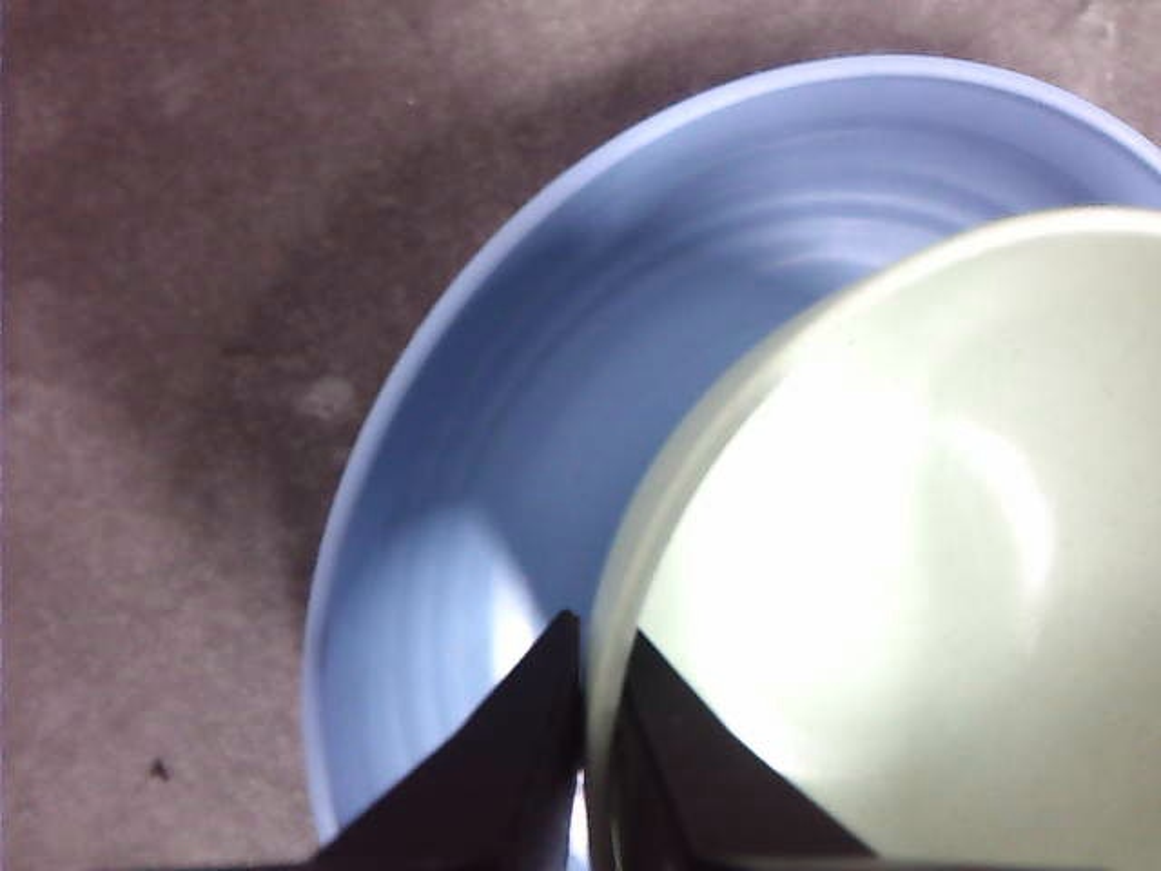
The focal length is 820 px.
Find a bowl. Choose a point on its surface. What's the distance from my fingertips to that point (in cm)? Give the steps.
Where the fingertips would meet: at (600, 634), depth ≈ 12.3 cm
Bowl: at (517, 425), depth ≈ 14.5 cm
Ahead = object depth - fingertip depth = 14.5 - 12.3 = 2.2 cm
Right of the fingertips ≈ -1.4 cm
Down from the fingertips ≈ -3.2 cm
Straight-line distance = √(ahead² + right² + down²) = √(2.2² + (-1.4)² + (-3.2)²) = 4.1 cm
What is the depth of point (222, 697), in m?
0.143
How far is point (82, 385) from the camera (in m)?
0.132
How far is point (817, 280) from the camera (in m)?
0.156
